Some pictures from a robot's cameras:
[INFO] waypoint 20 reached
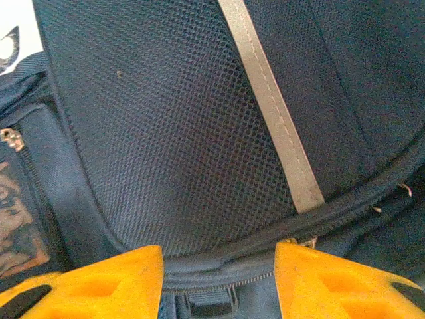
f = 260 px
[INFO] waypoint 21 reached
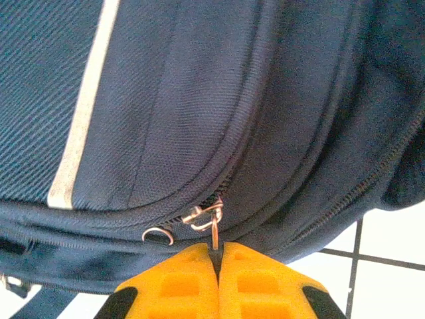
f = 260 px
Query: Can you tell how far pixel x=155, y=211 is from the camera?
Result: 0.085 meters
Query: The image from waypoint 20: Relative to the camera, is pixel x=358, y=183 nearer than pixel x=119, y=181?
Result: Yep
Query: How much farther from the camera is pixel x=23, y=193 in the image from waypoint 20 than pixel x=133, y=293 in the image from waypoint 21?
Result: 0.114 meters
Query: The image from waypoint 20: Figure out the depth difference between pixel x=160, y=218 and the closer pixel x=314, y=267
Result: 0.049 meters
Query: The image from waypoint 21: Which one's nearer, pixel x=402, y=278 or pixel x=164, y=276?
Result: Pixel x=164, y=276
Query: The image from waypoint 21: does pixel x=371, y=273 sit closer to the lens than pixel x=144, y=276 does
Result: Nope
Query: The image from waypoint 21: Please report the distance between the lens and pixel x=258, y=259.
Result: 0.076 meters
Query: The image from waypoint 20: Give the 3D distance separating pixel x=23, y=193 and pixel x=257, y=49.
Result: 0.175 meters
